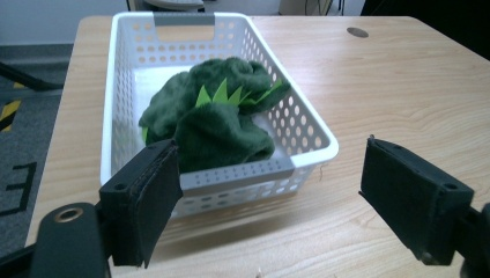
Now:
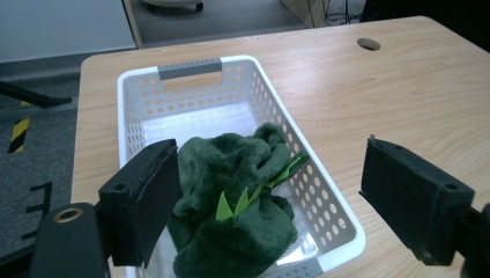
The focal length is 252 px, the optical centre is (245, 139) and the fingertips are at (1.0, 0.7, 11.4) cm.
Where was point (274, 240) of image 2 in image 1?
[250, 137]
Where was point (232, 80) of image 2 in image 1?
[225, 37]
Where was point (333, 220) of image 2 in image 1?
[310, 143]
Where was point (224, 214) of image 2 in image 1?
[202, 100]
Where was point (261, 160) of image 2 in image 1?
[244, 70]
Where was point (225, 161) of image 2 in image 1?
[209, 69]
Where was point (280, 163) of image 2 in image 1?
[262, 79]
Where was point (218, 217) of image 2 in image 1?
[197, 105]
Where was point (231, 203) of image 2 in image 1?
[210, 91]
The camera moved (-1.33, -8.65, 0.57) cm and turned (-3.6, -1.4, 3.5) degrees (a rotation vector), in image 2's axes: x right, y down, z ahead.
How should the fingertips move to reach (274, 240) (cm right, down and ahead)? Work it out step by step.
Same point in image 1: (250, 137)
Lens distortion: small
Corrected for the turn = (250, 137) rotated by (3.6, 1.4, -3.5) degrees = (256, 121)
Disparity in y = 121 - 240 = -119 px
Pixels from centre = 121 - 139 = -18 px
Depth = (focal length * move down - pixels from centre * move ahead) / disparity = (252 * (-8.65) - (-18) * 0.57) / (-119) = (-2179.8 - (-10.26)) / (-119) = -2169.54 / (-119) = 18.2 cm
Right of the camera = (x - centre x) * depth / focal length = (274 - 245) * 18.2 / 252 = 2.1 cm
Down from the camera = (y - centre y) * depth / focal length = (240 - 139) * 18.2 / 252 = 7.3 cm
Offset = (right, down, depth) - fingertips = (2.1, 7.3, 18.2) - (1.0, 0.7, 11.4) = (1.1, 6.6, 6.8) cm
Between the fingers? no
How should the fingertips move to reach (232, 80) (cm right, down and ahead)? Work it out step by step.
Same point in image 1: (225, 37)
Lens distortion: small
Corrected for the turn = (225, 37) rotated by (3.6, 1.4, -3.5) degrees = (224, 20)
Disparity in y = 20 - 80 = -60 px
Pixels from centre = 20 - 139 = -119 px
Depth = (focal length * move down - pixels from centre * move ahead) / disparity = (252 * (-8.65) - (-119) * 0.57) / (-60) = (-2179.8 - (-67.83)) / (-60) = -2111.97 / (-60) = 35.2 cm
Right of the camera = (x - centre x) * depth / focal length = (232 - 245) * 35.2 / 252 = -1.8 cm
Down from the camera = (y - centre y) * depth / focal length = (80 - 139) * 35.2 / 252 = -8.2 cm
Offset = (right, down, depth) - fingertips = (-1.8, -8.2, 35.2) - (1.0, 0.7, 11.4) = (-2.8, -8.9, 23.8) cm
Between the fingers? no
